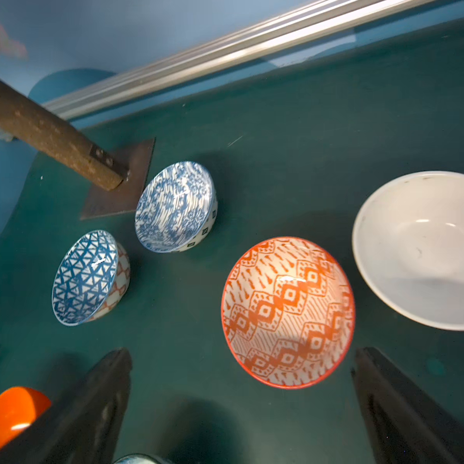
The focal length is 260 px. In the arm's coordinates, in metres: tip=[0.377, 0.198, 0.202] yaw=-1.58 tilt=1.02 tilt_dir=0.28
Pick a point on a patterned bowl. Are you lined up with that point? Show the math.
Patterned bowl: at (287, 300)
Going straight down, the gripper lands at: (311, 373)
Gap right in the picture: about -0.025 m
Gap up in the picture: about 0.063 m
Picture right, in the arm's axes = (cos(yaw), sin(yaw)) = (cos(-1.58), sin(-1.58)) = (-0.009, -1.000)
Picture up, in the arm's axes = (-sin(yaw), cos(yaw)) = (1.000, -0.009)
Move = gap right * picture right + gap up * picture up = -0.025 * (-0.009, -1.000) + 0.063 * (1.000, -0.009) = (0.063, 0.024) m
Target = tip + move = (0.377, 0.198) + (0.063, 0.024) = (0.440, 0.222) m
Distance to move = sqrt(0.063^2 + 0.024^2) = 0.067 m
Lined up (within 0.02 m)? 0.067 >= 0.02, so no
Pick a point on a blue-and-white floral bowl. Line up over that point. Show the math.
Blue-and-white floral bowl: at (93, 274)
Going straight down, the gripper lands at: (311, 373)
Gap right in the picture: about -0.303 m
Gap up in the picture: about 0.115 m
Picture right, in the arm's axes = (cos(yaw), sin(yaw)) = (cos(-1.58), sin(-1.58)) = (-0.009, -1.000)
Picture up, in the arm's axes = (-sin(yaw), cos(yaw)) = (1.000, -0.009)
Move = gap right * picture right + gap up * picture up = -0.303 * (-0.009, -1.000) + 0.115 * (1.000, -0.009) = (0.118, 0.302) m
Target = tip + move = (0.377, 0.198) + (0.118, 0.302) = (0.495, 0.500) m
Distance to move = sqrt(0.118^2 + 0.302^2) = 0.324 m
Lined up before moving (within 0.02 m)? 0.324 >= 0.02, so no
